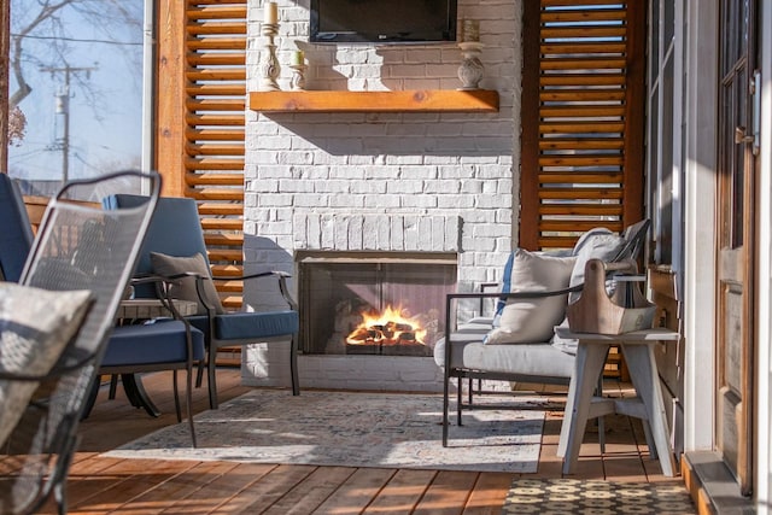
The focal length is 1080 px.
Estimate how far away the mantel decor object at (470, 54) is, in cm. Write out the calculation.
Edge pixels: (470, 19), (470, 89)
Physical size ≈ 38.1 cm
Size in pixels = 89 − 19 = 70 px
Depth = focal length × physical size ÷ size in pixels = 1080 × 38.1 ÷ 70 = 587.8 cm
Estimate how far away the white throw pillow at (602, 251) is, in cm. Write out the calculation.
Edge pixels: (623, 238), (568, 299)
Physical size ≈ 32.5 cm
Size in pixels = √((623 − 568)² + (299 − 238)²) = 82 px
Depth = focal length × physical size ÷ size in pixels = 1080 × 32.5 ÷ 82 = 428.0 cm
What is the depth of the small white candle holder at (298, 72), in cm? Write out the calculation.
Edge pixels: (298, 49), (298, 90)
Physical size ≈ 23.3 cm
Size in pixels = 90 − 49 = 41 px
Depth = focal length × physical size ÷ size in pixels = 1080 × 23.3 ÷ 41 = 613.8 cm
